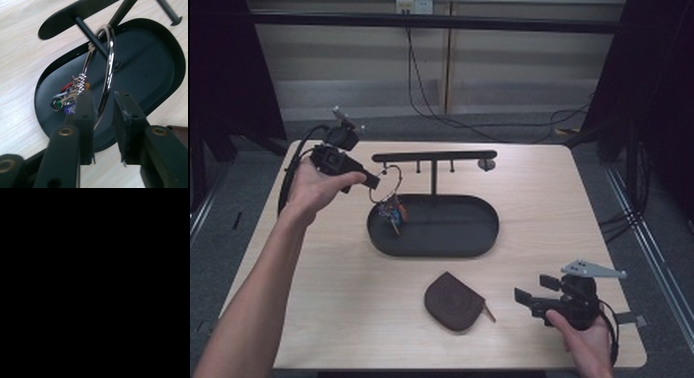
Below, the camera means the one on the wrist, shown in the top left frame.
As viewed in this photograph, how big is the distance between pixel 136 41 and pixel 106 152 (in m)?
0.215

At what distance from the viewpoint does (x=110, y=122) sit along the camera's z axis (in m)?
0.286

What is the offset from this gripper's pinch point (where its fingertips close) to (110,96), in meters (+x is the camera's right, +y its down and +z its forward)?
(0.022, -0.003, 0.181)

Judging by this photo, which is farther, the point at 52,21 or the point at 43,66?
the point at 43,66

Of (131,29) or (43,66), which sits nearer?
(43,66)

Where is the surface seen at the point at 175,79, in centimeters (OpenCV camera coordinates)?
(16.0, -2.8, 33.9)

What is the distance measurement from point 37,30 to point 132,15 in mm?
196

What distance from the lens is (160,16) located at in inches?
14.72

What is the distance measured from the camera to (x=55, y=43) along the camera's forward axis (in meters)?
0.292

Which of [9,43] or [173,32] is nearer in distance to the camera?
[9,43]

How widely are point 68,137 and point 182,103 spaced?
329 millimetres

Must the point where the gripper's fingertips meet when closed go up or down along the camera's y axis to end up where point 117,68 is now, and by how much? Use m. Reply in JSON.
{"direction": "up", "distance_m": 0.053}

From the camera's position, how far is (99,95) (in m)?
0.288

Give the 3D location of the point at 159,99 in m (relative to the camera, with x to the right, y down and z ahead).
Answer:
(0.121, 0.011, 0.320)

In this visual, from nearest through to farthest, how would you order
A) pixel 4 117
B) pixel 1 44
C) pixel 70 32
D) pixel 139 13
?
pixel 4 117, pixel 1 44, pixel 70 32, pixel 139 13

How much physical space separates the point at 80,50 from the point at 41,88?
0.290 feet

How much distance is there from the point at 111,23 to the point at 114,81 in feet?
0.356

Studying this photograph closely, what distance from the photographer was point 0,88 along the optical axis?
0.817 ft

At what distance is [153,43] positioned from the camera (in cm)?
34.9

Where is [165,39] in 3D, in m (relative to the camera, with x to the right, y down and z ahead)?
(0.144, -0.110, 0.348)

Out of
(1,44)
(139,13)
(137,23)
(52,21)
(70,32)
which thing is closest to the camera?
(52,21)

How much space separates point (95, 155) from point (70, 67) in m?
0.148

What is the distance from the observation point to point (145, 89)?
31.9cm

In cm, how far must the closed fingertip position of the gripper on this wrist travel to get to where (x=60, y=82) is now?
17.4

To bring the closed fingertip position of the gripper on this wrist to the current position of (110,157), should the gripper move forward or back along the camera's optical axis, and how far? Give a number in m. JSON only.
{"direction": "forward", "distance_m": 0.158}

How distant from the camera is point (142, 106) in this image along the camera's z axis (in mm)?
309

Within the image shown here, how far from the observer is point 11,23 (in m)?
0.277
